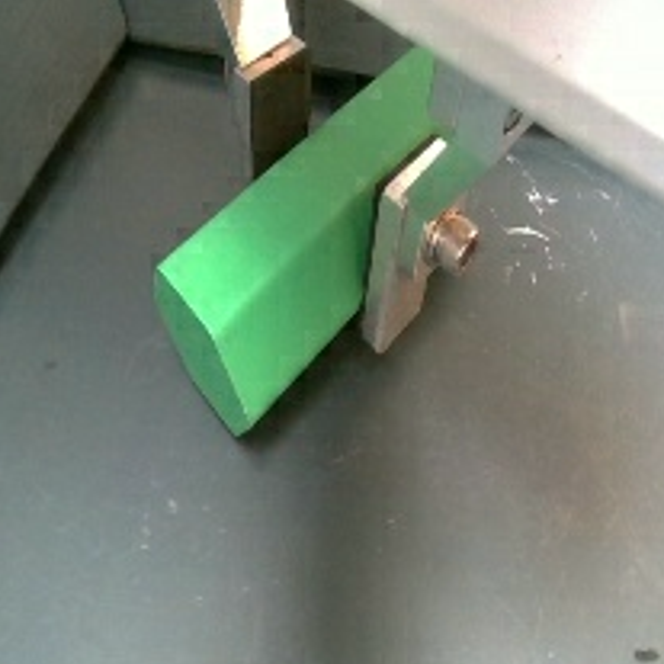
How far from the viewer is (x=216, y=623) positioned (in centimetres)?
11.8

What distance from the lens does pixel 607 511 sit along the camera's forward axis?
13.5 centimetres

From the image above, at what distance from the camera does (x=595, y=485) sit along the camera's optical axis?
0.138 meters

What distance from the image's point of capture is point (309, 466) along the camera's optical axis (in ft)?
0.452

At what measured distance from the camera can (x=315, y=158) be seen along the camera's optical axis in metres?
0.141

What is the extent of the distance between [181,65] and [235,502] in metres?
0.160

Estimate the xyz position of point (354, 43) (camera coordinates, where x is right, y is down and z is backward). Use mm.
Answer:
(9, -85, -202)

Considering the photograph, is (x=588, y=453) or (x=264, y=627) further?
(x=588, y=453)

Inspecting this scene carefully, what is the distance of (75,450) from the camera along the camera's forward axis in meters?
0.138

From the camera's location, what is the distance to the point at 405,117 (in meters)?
0.150

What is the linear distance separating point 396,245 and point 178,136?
11.6 cm

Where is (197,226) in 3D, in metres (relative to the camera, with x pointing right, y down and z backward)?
(-0.049, -0.029, -0.179)

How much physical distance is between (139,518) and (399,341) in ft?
0.279

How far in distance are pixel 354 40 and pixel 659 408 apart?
144 millimetres

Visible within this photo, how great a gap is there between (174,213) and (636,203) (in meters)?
0.167

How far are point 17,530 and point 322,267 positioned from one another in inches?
3.83

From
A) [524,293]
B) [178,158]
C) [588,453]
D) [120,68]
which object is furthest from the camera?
[120,68]

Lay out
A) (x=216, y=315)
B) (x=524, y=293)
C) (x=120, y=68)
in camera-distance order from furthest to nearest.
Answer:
(x=120, y=68)
(x=524, y=293)
(x=216, y=315)

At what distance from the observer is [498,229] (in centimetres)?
18.1

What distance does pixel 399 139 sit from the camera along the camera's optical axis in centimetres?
14.6

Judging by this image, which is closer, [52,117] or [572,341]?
[572,341]

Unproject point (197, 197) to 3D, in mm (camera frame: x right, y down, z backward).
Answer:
(-50, -38, -186)
